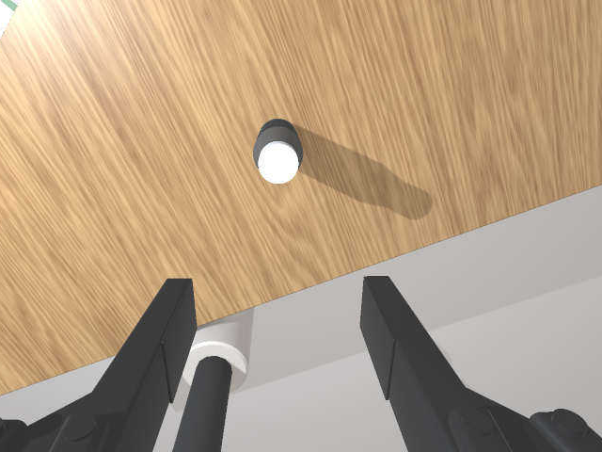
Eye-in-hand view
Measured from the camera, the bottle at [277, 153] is 26.9 cm away.
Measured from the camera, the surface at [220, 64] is 36.8 cm away.
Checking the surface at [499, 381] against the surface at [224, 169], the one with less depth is the surface at [224, 169].
